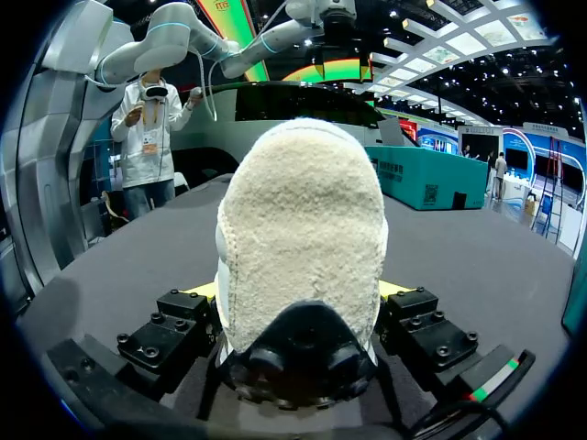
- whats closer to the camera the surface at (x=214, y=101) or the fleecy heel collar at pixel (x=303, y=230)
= fleecy heel collar at pixel (x=303, y=230)
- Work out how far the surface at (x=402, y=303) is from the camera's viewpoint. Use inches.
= 2.6
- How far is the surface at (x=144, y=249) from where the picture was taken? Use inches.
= 8.1
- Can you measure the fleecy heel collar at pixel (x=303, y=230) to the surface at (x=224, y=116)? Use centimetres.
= 280.2
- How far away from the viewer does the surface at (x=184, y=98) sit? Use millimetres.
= 2298
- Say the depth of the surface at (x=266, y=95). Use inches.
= 90.2
